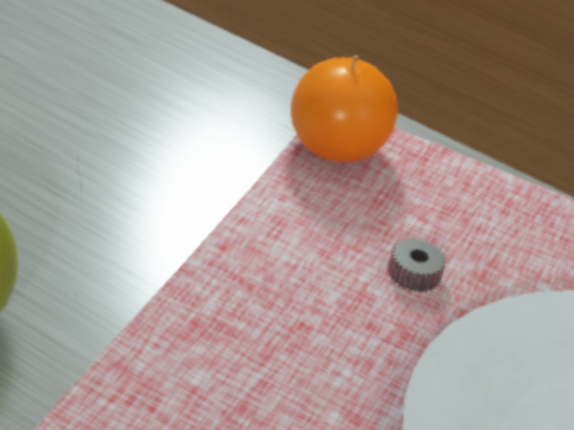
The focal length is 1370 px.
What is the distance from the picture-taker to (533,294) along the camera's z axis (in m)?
0.79

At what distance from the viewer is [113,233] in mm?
800

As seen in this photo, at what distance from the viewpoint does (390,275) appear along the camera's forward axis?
31.83 inches

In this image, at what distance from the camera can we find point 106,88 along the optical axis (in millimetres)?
909

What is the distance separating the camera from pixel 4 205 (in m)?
0.80

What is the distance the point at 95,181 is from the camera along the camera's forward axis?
0.83m
